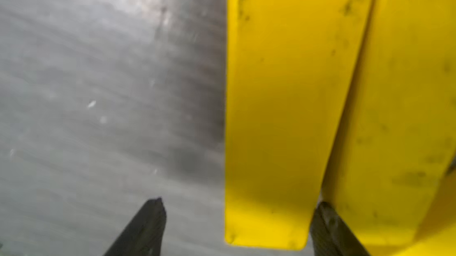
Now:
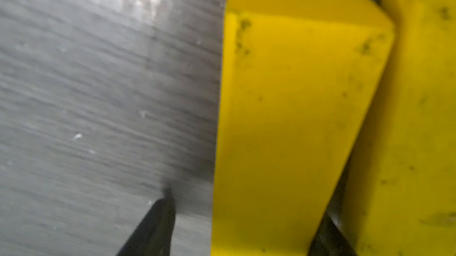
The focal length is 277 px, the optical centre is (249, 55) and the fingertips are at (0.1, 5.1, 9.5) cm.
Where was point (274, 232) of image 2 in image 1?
[281, 191]
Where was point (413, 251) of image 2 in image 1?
[387, 211]
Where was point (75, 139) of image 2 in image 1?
[89, 107]
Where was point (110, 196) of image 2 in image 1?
[119, 165]
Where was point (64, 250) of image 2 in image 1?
[73, 221]
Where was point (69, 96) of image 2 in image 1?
[85, 65]
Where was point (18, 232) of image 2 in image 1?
[30, 202]
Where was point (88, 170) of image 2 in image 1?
[99, 138]
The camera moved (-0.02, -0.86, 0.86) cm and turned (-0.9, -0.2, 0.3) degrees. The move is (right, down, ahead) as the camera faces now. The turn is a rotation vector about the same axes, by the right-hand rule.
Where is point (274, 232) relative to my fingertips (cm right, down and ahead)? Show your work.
Same point in image 1: (281, 191)
Lens distortion: small
With the camera's turn undone = (281, 191) rotated by (0.9, 0.2, -0.3) degrees = (282, 186)
Disparity in y = 186 - 232 = -46 px
Pixels from centre = 186 - 55 = 131 px
Depth = (focal length × move down - pixels from centre × move ahead) / disparity = (277 × (-0.86) - 131 × 0.86) / (-46) = (-238.22 - 112.66) / (-46) = -350.88 / (-46) = 7.6 cm
Right of the camera ≈ 0.7 cm
Down from the camera ≈ 4.6 cm
Offset = (right, down, depth) - fingertips = (0.7, 4.6, 7.6) - (0.1, 5.1, 9.5) = (0.6, -0.5, -1.9) cm
Between the fingers? maybe
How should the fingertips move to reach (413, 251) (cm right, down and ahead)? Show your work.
Same point in image 1: (387, 211)
Lens distortion: small
With the camera's turn undone = (387, 211) rotated by (0.9, 0.2, -0.3) degrees = (388, 205)
Disparity in y = 205 - 251 = -46 px
Pixels from centre = 205 - 55 = 150 px
Depth = (focal length × move down - pixels from centre × move ahead) / disparity = (277 × (-0.86) - 150 × 0.86) / (-46) = (-238.22 - 129) / (-46) = -367.22 / (-46) = 8.0 cm
Right of the camera ≈ 4.8 cm
Down from the camera ≈ 5.3 cm
Offset = (right, down, depth) - fingertips = (4.8, 5.3, 8.0) - (0.1, 5.1, 9.5) = (4.7, 0.2, -1.5) cm
Between the fingers? maybe
